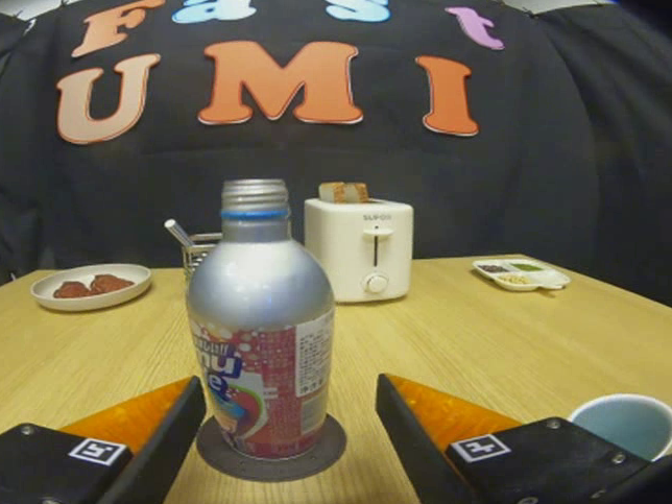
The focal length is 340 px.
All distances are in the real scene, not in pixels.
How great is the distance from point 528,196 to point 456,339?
2.211 ft

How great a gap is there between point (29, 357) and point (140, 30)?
0.918m

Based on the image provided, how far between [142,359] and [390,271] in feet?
1.095

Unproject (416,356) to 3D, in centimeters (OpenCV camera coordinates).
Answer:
(8.6, 12.1, 33.0)

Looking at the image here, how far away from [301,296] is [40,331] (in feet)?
1.330

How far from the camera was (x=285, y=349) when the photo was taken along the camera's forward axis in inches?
5.60

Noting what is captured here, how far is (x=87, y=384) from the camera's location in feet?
0.758

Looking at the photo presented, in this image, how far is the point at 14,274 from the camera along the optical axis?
2.129 ft

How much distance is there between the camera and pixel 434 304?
0.468 meters

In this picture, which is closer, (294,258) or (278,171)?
(294,258)

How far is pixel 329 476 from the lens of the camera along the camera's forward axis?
17.1cm

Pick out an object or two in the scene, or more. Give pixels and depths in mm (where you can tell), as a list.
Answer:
- wire holder (196, 250)
- white toaster (359, 247): 454 mm
- silver bottle (260, 324): 135 mm
- light blue cup (625, 424)
- small divided tray (522, 273): 559 mm
- wooden table (490, 345): 348 mm

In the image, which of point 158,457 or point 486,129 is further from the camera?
point 486,129

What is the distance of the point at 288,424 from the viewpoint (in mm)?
160

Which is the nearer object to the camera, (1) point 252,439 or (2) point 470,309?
(1) point 252,439

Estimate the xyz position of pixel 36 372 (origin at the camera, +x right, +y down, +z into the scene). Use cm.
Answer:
(-29.9, 14.1, 22.6)

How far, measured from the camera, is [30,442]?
52mm

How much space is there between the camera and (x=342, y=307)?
0.452 metres
